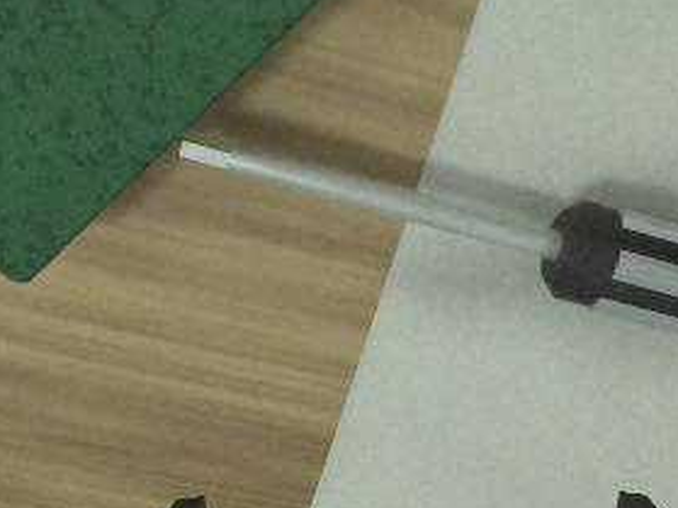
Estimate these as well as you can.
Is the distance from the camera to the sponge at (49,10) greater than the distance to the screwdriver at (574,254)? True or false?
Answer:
false
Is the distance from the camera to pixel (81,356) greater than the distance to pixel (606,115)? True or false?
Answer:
true
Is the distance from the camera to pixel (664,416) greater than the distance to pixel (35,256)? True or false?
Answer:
true
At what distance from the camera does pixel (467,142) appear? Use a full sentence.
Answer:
From where the picture was taken, pixel (467,142) is about 7.5 in away.
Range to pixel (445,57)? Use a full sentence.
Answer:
The range from the camera to pixel (445,57) is 7.1 in.
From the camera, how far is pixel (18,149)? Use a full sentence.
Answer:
The photo places pixel (18,149) at a depth of 6.5 in.
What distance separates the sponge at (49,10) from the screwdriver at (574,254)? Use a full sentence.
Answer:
The straight-line distance between the sponge at (49,10) and the screwdriver at (574,254) is 4.3 in.
